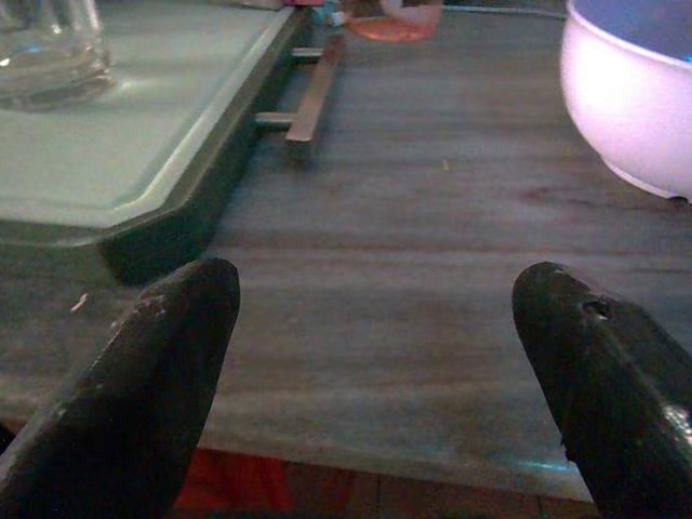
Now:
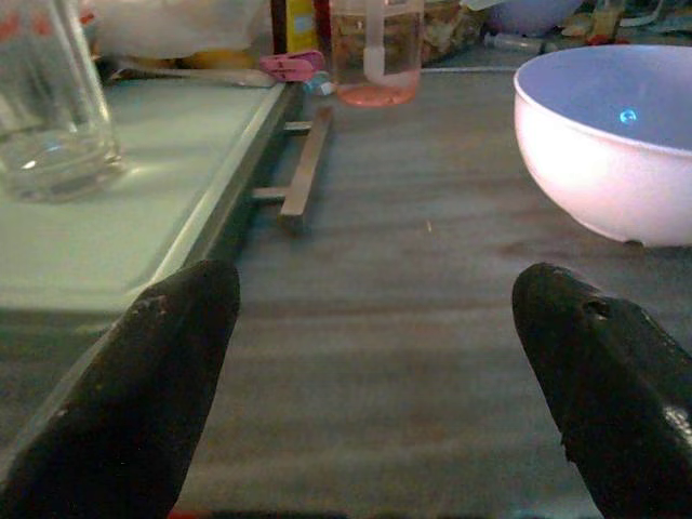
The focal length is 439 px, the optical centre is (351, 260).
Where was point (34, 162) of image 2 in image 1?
[9, 61]
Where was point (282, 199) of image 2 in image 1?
[287, 126]
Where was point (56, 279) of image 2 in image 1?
[35, 191]
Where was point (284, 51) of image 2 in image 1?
out of view
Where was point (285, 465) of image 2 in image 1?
[283, 401]
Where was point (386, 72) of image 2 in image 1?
[404, 5]
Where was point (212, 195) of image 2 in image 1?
[211, 115]
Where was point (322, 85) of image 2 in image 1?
[334, 15]
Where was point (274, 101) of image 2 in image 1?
[281, 25]
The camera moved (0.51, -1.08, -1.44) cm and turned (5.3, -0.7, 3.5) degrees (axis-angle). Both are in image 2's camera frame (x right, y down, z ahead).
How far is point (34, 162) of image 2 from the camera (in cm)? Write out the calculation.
Match in image 1: (9, 61)
Lens distortion: small
Corrected for the turn = (9, 61) rotated by (-5.3, 0.7, -3.5) degrees = (19, 129)
Shift in y = 129 − 162 = -33 px
Pixels from centre = 129 − 260 = -131 px
Depth = (focal length × move down − pixels from centre × move ahead) / shift = (439 × (-1.08) − (-131) × (-1.44)) / (-33) = (-474.12 − 188.64) / (-33) = -662.76 / (-33) = 20.1 cm
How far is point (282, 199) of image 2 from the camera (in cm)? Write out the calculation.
Match in image 1: (287, 126)
Lens distortion: small
Corrected for the turn = (287, 126) rotated by (-5.3, 0.7, -3.5) degrees = (287, 173)
Shift in y = 173 − 199 = -26 px
Pixels from centre = 173 − 260 = -87 px
Depth = (focal length × move down − pixels from centre × move ahead) / shift = (439 × (-1.08) − (-87) × (-1.44)) / (-26) = (-474.12 − 125.28) / (-26) = -599.4 / (-26) = 23.1 cm
